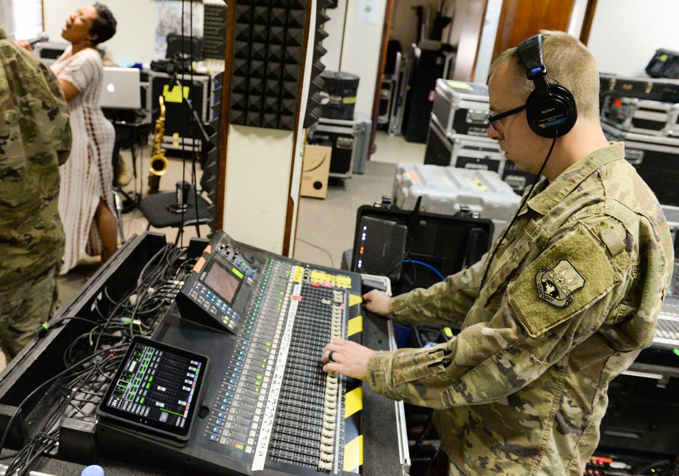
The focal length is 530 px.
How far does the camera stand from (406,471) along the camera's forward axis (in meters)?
1.06

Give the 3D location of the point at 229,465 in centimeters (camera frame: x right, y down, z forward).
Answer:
(-19, 39, 91)

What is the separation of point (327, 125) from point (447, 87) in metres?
1.60

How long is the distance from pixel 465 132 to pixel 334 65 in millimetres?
2665

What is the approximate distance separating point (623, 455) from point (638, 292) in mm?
1489

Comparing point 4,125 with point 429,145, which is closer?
point 4,125

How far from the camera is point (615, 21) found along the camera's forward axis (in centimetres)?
575

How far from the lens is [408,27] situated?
8.91 m

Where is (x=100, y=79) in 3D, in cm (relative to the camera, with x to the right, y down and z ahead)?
(-131, -87, 292)

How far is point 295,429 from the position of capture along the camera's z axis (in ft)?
3.33

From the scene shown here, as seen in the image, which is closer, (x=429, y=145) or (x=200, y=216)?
(x=200, y=216)

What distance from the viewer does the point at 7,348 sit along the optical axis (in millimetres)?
1866

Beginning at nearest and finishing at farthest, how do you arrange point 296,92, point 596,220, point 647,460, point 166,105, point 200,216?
point 596,220, point 296,92, point 647,460, point 200,216, point 166,105

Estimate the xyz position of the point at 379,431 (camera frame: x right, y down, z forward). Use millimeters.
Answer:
(87, 417, 1139)

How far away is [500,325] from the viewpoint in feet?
3.33

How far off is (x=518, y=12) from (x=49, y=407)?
5.94 metres

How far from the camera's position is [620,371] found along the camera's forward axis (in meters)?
1.13

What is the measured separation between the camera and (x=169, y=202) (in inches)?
121

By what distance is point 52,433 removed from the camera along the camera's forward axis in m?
1.01

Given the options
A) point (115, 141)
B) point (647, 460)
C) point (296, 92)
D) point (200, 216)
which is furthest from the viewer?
point (115, 141)

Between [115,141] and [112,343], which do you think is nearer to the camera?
[112,343]

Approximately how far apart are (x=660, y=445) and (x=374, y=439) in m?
1.65

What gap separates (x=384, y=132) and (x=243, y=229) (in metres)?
6.98
